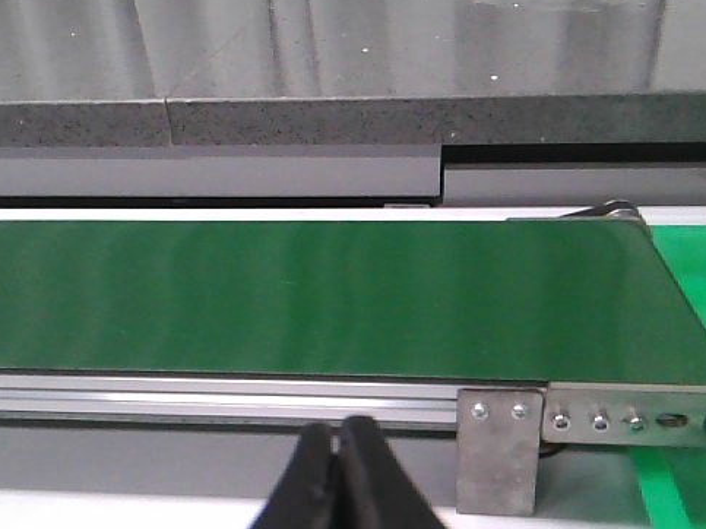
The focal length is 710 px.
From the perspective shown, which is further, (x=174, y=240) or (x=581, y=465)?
(x=174, y=240)

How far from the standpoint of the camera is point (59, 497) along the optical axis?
0.341 meters

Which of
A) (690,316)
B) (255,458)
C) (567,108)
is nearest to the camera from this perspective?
(690,316)

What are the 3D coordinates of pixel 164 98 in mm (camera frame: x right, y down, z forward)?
(-152, -134, 581)

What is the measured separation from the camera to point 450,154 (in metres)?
0.593

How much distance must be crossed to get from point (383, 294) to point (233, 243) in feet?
0.342

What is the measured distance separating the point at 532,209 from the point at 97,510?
0.411 meters

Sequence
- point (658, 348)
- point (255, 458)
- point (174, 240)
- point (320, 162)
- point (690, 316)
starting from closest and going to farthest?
1. point (658, 348)
2. point (690, 316)
3. point (255, 458)
4. point (174, 240)
5. point (320, 162)

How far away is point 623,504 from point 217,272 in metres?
0.229

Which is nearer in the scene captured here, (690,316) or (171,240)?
(690,316)

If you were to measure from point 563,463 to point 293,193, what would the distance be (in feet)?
1.152

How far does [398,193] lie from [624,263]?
0.270 metres

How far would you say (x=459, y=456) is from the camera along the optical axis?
1.004ft

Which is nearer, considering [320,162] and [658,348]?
[658,348]

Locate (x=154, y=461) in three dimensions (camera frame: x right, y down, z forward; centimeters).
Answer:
(-10.1, 10.0, 36.1)

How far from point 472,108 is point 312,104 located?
0.411 ft

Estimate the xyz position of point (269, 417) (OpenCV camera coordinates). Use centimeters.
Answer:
(-3.7, 6.7, 31.2)

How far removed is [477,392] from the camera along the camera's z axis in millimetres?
290

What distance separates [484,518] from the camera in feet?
1.048

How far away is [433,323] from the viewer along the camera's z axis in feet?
1.084

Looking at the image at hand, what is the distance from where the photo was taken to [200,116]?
0.579 meters

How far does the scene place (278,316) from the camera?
344mm

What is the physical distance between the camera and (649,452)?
30.2 cm
